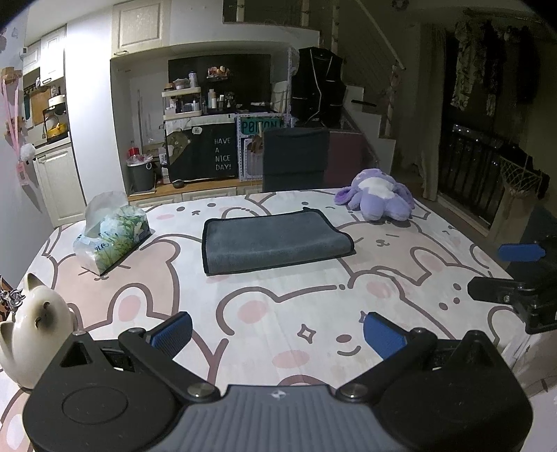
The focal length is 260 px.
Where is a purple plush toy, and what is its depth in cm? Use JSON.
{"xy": [374, 192], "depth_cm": 65.2}
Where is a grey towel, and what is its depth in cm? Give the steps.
Pixel: (236, 245)
Edge pixels: (202, 248), (341, 232)
Span in the image = sqrt((341 - 202)^2 + (248 - 232)^2) = 140 px
Real span: about 30.1 cm
Distance from the camera = focal length * real span / span in the image = 260 * 30.1 / 140 = 55.9 cm
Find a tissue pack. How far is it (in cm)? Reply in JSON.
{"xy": [117, 226], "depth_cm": 46.5}
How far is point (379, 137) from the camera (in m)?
2.244
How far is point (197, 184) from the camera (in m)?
2.156
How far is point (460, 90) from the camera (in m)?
1.405
